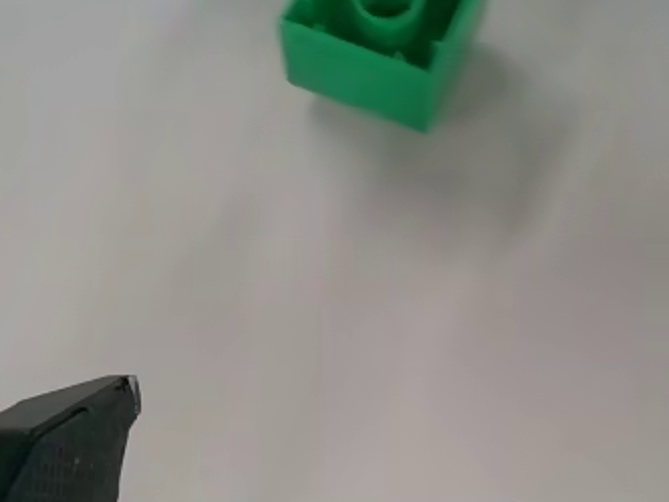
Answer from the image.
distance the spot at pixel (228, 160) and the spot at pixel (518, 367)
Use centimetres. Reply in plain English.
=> approx 7.5 cm
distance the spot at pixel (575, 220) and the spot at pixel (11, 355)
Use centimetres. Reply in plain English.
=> approx 11.8 cm
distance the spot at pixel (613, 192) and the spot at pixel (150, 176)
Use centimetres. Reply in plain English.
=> approx 9.8 cm
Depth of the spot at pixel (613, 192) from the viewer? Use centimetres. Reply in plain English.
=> 16.4 cm or so.
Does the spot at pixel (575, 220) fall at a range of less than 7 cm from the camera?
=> No.
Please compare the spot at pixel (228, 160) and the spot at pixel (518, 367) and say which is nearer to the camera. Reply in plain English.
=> It's the spot at pixel (518, 367).
